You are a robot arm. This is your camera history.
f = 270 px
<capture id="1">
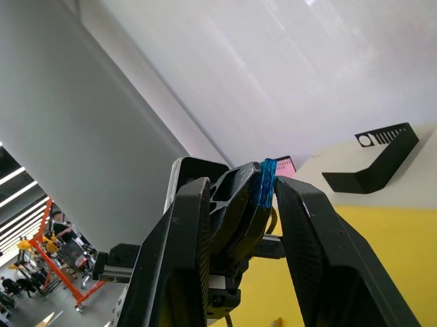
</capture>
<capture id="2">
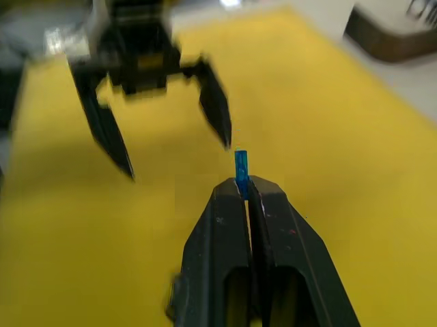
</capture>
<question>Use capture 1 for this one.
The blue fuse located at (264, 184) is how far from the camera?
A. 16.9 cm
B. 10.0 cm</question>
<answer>B.</answer>
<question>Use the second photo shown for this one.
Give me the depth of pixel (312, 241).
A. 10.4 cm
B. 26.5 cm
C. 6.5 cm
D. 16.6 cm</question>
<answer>C.</answer>
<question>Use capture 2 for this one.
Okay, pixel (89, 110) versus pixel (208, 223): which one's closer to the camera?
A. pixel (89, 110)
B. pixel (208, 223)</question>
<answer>B.</answer>
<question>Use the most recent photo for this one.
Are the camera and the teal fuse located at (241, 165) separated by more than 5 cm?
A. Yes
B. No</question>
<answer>A.</answer>
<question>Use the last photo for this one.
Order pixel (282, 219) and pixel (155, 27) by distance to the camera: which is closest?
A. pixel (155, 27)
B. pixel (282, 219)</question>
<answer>B.</answer>
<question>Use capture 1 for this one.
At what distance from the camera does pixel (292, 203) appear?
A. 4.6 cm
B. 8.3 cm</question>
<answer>B.</answer>
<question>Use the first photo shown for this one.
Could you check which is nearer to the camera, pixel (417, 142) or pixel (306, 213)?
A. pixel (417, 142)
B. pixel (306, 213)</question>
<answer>B.</answer>
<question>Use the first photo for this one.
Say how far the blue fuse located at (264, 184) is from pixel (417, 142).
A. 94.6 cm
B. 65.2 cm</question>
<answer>B.</answer>
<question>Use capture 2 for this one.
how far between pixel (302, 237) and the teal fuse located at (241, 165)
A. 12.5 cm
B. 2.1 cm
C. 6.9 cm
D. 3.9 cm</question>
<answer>D.</answer>
